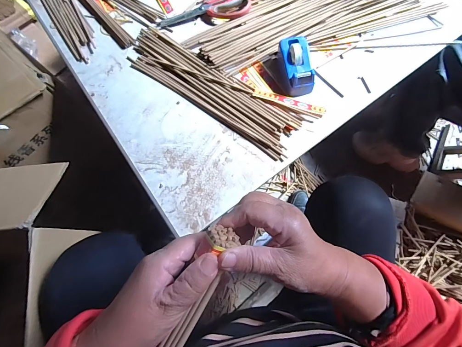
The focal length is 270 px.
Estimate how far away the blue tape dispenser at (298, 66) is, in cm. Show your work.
Edges: (289, 37), (302, 95)
Actual size ≈ 11.3 cm
Size in the image = √((302 - 289)² + (95 - 37)²) = 59 px
Depth = focal length × actual size / size in the image = 270 × 11.3 / 59 = 51.7 cm
